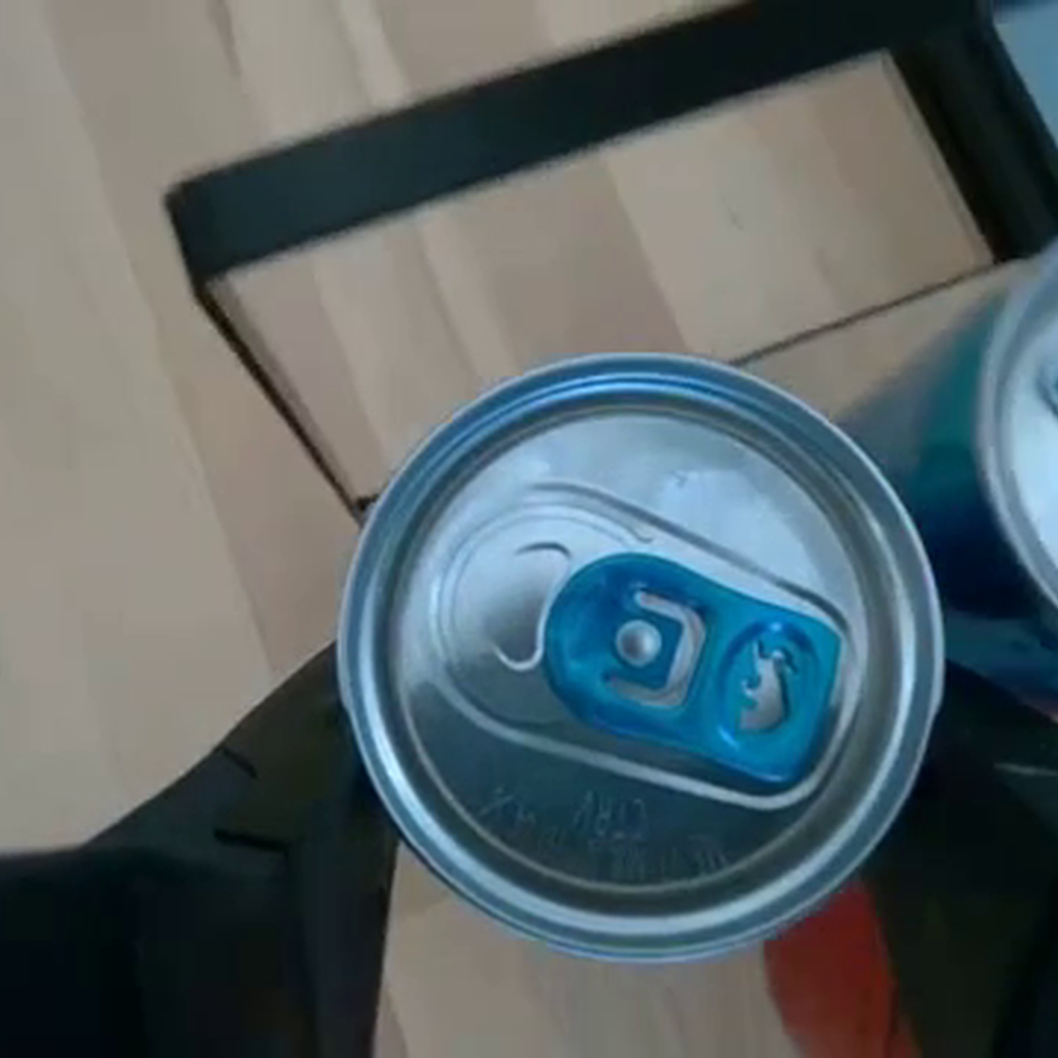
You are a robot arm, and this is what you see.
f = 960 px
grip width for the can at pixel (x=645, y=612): 0.051 m
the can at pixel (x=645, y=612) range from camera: 0.082 m
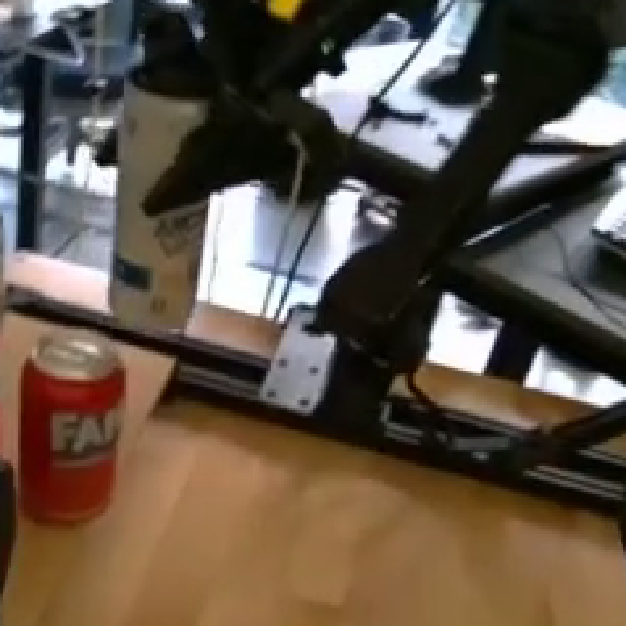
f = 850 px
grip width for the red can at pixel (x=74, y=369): 0.059 m
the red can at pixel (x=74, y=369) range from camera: 0.511 m
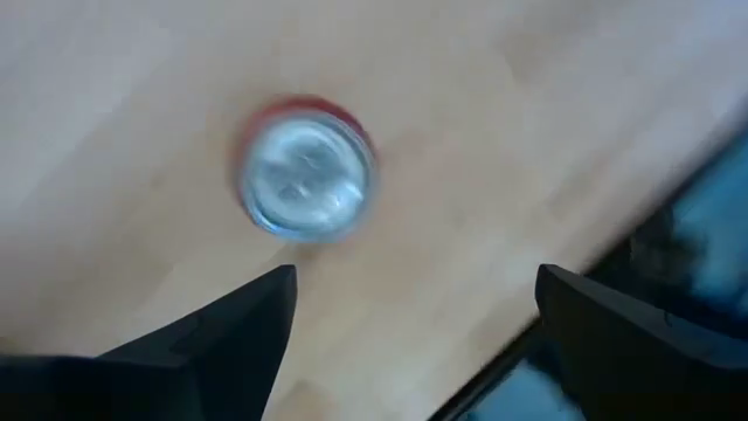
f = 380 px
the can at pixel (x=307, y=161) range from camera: 0.270 m
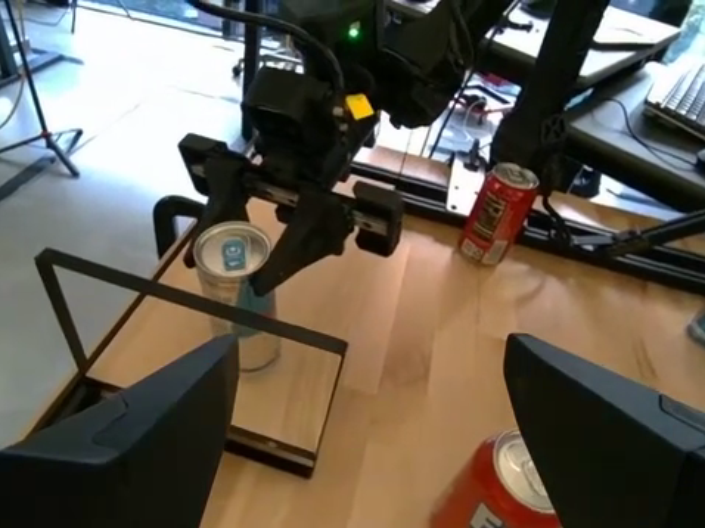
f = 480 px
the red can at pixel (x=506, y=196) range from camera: 0.560 m
